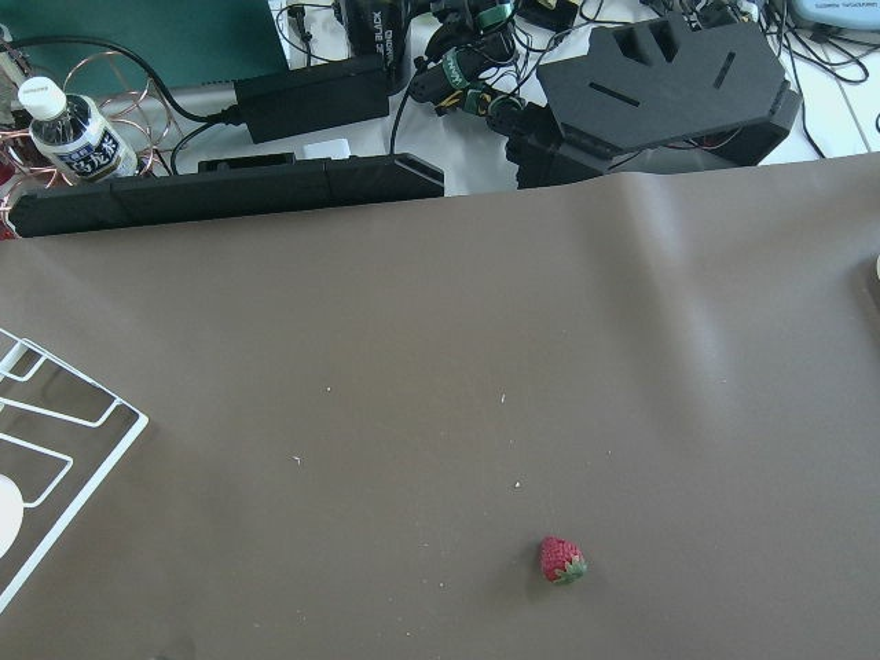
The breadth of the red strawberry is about 3 cm.
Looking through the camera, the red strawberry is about 46 cm away.
